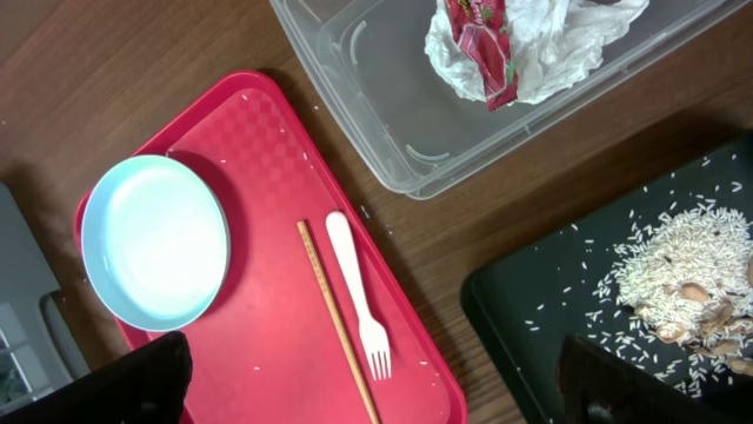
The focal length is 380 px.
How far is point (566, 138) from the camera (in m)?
0.32
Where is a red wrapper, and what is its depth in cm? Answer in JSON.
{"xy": [477, 25], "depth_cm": 29.6}
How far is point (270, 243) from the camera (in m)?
0.39
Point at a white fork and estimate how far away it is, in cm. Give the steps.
Pixel: (374, 340)
Edges: (333, 212), (386, 376)
Size in the image = √((386 − 333)² + (376 − 212)²) = 172 px
Actual size ≈ 16.3 cm
Depth = focal length × actual size / size in the image = 380 × 16.3 / 172 = 36.0 cm
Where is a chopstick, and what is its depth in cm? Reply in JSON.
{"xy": [301, 224], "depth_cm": 37.3}
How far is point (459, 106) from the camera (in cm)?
33.8
